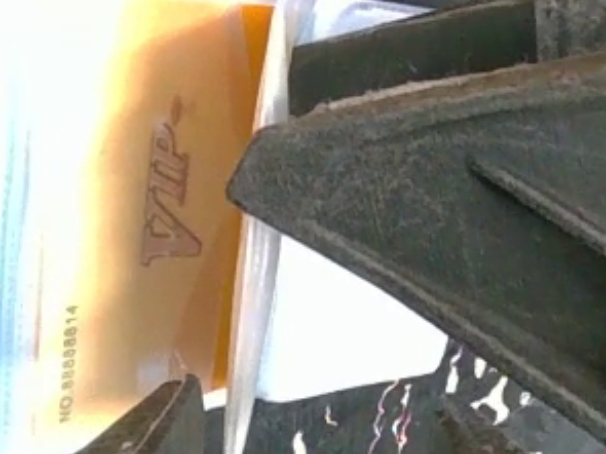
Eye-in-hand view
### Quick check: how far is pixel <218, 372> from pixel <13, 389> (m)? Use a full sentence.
Taking depth into account, pixel <218, 372> and pixel <13, 389> are 0.049 metres apart.

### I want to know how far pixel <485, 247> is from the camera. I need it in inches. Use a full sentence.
In camera coordinates, pixel <485, 247> has a depth of 5.3 inches.

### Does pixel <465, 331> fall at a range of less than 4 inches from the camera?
Nope.

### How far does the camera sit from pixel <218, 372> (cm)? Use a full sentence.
Pixel <218, 372> lies at roughly 20.0 centimetres from the camera.

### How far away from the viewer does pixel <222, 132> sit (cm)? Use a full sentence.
Looking through the camera, pixel <222, 132> is about 17.8 centimetres away.

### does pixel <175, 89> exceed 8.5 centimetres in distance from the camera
Yep.

